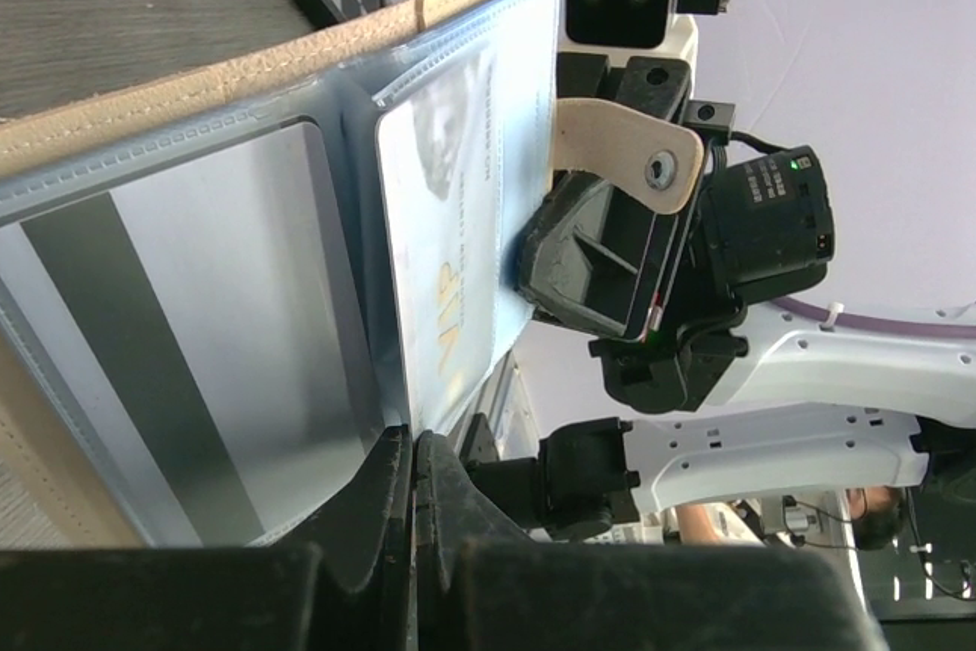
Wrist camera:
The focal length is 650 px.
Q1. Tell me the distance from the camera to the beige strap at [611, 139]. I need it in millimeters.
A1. approx. 191 mm

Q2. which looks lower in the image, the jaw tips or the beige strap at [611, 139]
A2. the jaw tips

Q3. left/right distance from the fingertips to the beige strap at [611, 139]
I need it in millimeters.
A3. 59 mm right

